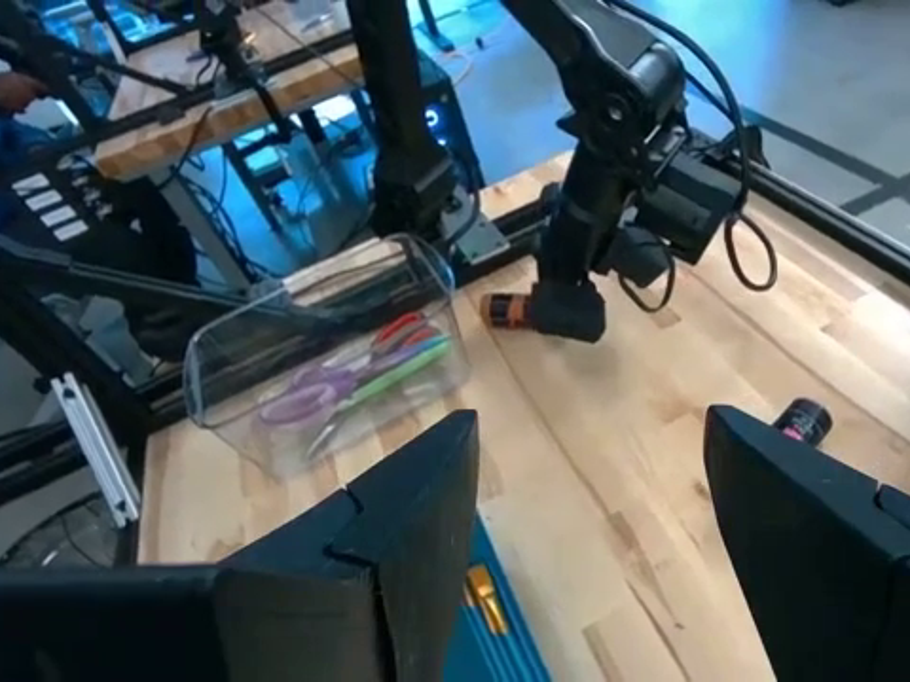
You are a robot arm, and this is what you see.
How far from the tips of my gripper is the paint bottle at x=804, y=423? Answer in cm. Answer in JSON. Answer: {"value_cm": 38.8}
